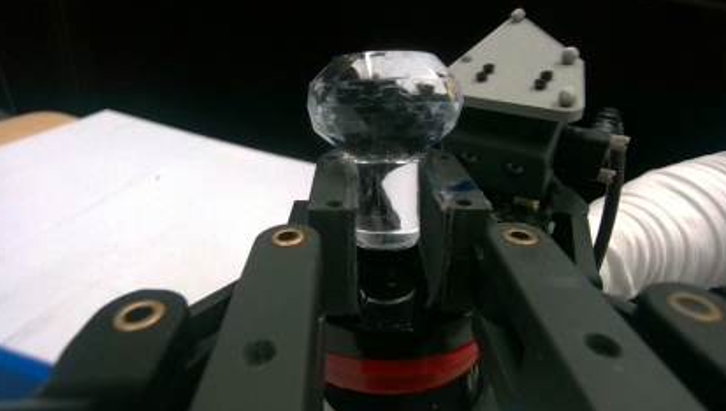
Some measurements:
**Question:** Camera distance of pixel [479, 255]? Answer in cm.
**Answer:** 8.3 centimeters

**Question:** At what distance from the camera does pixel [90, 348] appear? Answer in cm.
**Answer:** 5.2 centimeters

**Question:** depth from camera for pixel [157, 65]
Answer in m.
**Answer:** 1.129 meters

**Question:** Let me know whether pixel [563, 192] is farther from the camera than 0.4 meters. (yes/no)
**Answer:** No

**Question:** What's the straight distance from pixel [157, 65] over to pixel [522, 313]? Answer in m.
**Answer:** 1.318 meters

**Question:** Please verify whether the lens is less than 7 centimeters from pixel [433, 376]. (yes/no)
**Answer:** No

